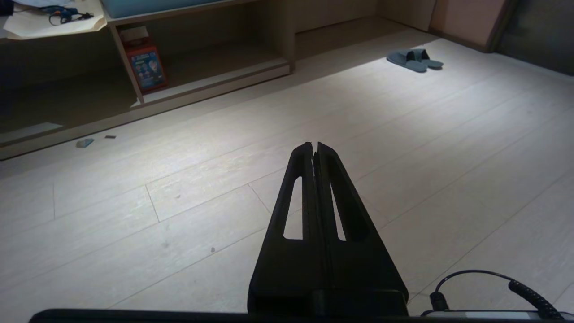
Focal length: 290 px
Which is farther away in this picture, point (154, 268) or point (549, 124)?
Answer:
point (549, 124)
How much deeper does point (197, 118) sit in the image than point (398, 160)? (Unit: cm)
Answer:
23.1
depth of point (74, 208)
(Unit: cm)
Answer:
96.6
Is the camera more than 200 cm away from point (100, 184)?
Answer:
no
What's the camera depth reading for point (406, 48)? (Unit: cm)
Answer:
195.0
